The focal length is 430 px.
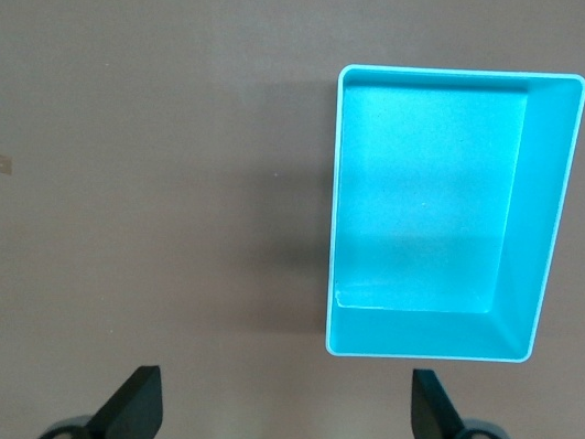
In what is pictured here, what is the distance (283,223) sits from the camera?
1.828ft

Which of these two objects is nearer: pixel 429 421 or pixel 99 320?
pixel 429 421

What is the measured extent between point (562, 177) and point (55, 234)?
2.032ft

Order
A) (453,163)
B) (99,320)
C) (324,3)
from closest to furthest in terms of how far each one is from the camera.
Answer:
(324,3) < (453,163) < (99,320)

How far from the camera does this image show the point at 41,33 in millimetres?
515

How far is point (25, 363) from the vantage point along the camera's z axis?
25.45 inches

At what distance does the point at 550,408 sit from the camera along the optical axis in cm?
60.6

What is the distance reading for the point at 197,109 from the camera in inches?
20.67

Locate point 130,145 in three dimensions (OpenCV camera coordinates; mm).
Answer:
(-201, -93, 543)

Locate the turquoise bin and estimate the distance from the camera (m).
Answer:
(542, 235), 0.456 m

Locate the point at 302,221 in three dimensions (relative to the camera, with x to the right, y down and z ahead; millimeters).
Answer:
(13, 2, 554)

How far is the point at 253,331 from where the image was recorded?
1.983 feet

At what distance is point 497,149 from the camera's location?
1.674ft

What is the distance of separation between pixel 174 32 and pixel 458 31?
32.8 cm

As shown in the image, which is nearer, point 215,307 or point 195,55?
point 195,55

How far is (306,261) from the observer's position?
569 mm

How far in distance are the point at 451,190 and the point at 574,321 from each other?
265 mm

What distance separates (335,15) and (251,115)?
5.86 inches
